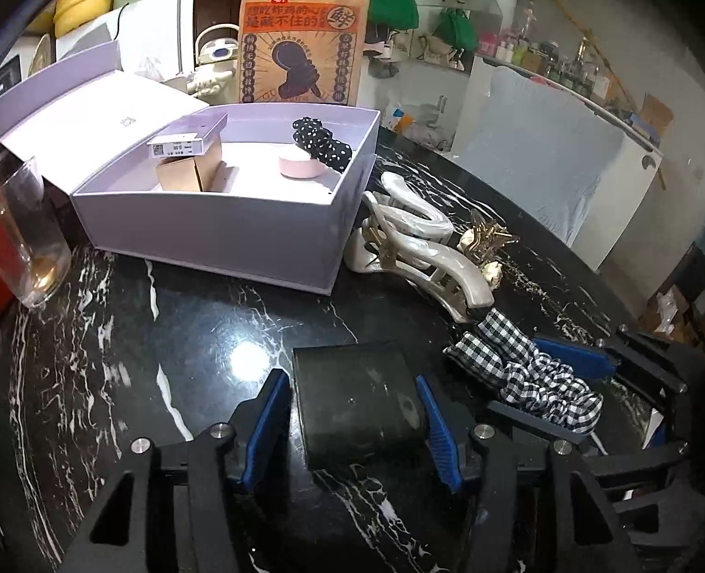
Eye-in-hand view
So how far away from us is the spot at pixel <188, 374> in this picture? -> about 120 mm
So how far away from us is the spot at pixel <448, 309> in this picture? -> about 150 mm
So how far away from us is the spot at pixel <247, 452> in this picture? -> about 66 mm
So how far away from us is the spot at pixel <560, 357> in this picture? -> about 120 mm
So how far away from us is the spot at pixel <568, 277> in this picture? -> about 204 mm
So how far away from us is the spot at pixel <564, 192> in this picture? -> about 573 mm
